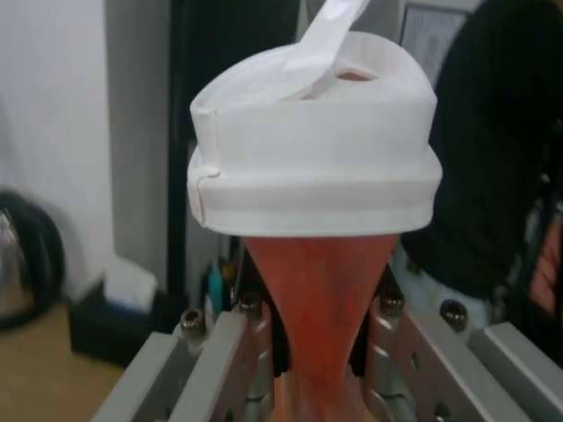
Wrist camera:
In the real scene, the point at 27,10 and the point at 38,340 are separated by 21.2in, point to point.
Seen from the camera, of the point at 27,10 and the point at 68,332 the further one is the point at 68,332.
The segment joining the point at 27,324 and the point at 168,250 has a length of 13.4in.
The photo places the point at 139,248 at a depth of 32.3in.
